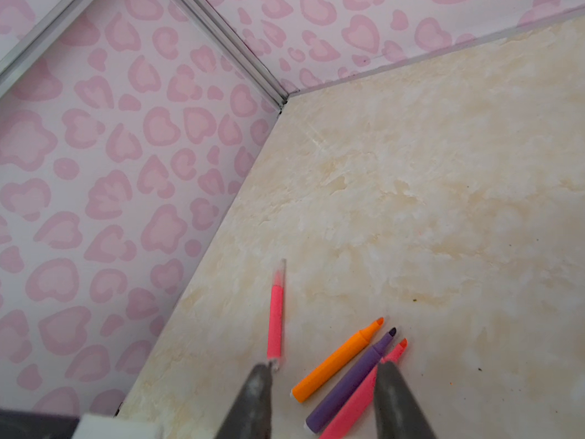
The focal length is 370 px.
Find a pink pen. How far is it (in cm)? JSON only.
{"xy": [277, 316], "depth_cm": 46.3}
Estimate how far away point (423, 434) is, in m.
0.07
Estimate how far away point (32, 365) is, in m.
0.58
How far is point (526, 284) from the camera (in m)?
0.31
